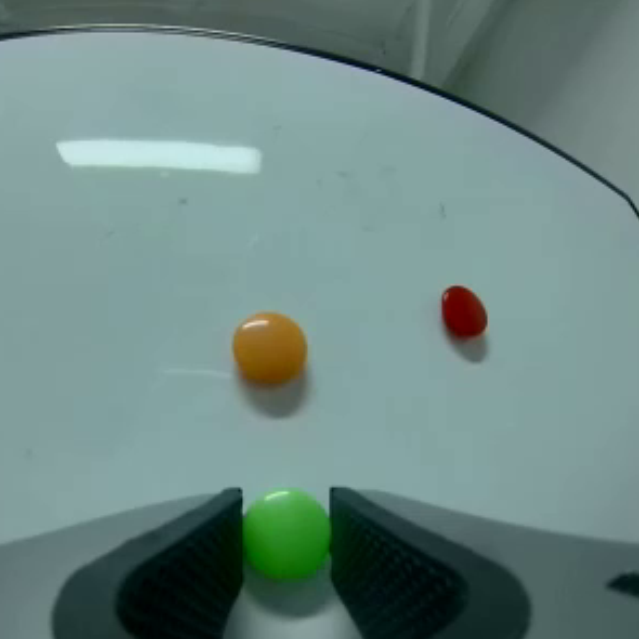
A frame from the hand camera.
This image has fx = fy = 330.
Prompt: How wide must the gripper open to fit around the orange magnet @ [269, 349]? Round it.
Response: 1 inch.

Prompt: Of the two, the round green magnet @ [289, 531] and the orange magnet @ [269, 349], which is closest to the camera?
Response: The round green magnet.

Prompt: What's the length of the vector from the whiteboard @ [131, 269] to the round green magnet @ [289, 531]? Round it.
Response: 5 inches.

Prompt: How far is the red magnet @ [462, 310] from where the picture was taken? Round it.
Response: 6 inches.

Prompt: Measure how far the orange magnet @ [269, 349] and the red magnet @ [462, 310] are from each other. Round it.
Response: 4 inches.

